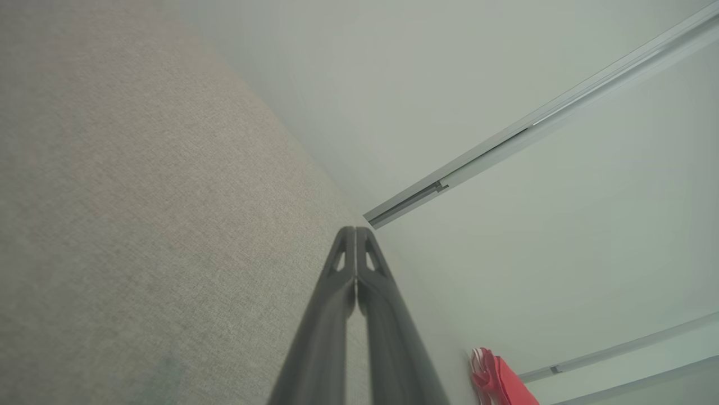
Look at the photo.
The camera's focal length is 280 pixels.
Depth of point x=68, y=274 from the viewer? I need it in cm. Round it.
Around 13cm.

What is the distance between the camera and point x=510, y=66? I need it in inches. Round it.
Around 24in.

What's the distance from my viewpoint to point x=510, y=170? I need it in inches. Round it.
Around 29in.

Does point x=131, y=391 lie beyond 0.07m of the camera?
Yes.

